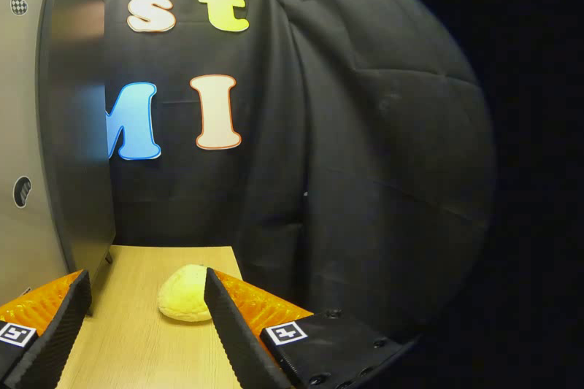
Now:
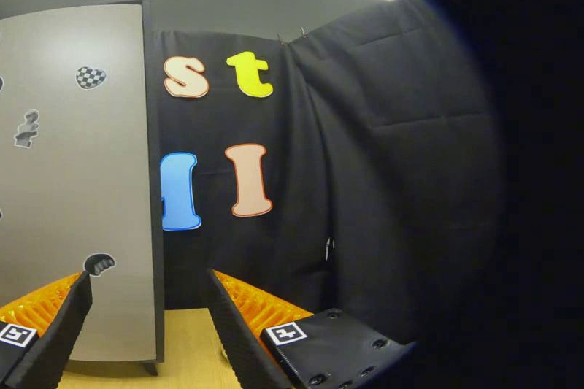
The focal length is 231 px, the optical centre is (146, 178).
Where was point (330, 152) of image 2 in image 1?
[310, 90]
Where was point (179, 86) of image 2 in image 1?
[142, 22]
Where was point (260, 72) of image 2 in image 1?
[236, 9]
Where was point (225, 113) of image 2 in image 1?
[192, 46]
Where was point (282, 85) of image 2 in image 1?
[262, 23]
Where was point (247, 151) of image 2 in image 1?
[214, 82]
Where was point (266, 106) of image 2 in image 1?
[241, 41]
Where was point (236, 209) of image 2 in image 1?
[200, 141]
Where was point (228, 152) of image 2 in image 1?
[193, 83]
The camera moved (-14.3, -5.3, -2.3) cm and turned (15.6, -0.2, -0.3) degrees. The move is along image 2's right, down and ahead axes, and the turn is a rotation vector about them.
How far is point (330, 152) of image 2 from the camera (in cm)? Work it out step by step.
In image 1: (310, 90)
Lens distortion: too large to triangulate
Estimated depth ≈ 66.7 cm
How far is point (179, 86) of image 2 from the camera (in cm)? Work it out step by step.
In image 1: (142, 22)
Lens distortion: too large to triangulate
Estimated depth ≈ 88.2 cm
